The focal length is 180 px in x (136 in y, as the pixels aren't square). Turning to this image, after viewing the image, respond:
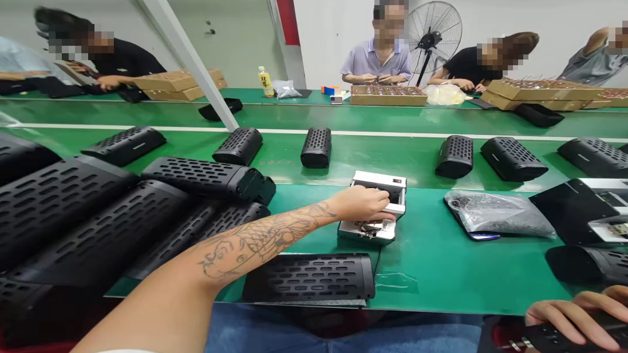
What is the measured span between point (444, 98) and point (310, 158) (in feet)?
3.476

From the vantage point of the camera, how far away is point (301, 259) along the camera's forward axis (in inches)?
13.43

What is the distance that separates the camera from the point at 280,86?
134.1 centimetres

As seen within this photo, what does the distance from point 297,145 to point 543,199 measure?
907 millimetres

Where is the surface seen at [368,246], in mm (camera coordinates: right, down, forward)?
(137, 232, 427)

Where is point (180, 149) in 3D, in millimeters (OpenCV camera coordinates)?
(-625, -166, 969)

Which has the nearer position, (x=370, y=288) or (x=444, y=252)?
(x=370, y=288)

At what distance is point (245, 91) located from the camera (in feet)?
4.177

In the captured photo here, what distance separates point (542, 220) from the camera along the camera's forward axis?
37.4cm

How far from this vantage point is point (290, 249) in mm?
464

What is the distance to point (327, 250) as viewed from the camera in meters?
0.443

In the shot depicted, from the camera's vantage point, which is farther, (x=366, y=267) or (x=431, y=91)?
(x=431, y=91)

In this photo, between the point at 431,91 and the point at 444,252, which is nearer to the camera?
the point at 444,252

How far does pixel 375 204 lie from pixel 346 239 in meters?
0.204

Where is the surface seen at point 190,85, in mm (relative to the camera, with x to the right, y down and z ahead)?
(-763, -754, 1297)

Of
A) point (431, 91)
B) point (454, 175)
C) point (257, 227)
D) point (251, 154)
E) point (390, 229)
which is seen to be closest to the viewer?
point (257, 227)

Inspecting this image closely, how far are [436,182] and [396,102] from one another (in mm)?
843

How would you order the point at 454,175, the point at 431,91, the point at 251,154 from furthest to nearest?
1. the point at 431,91
2. the point at 251,154
3. the point at 454,175

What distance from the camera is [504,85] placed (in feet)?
3.050

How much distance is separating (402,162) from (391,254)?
44.4 centimetres

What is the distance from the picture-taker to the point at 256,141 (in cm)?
78.9

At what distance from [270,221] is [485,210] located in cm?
52.6

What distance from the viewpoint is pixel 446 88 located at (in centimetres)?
102.1
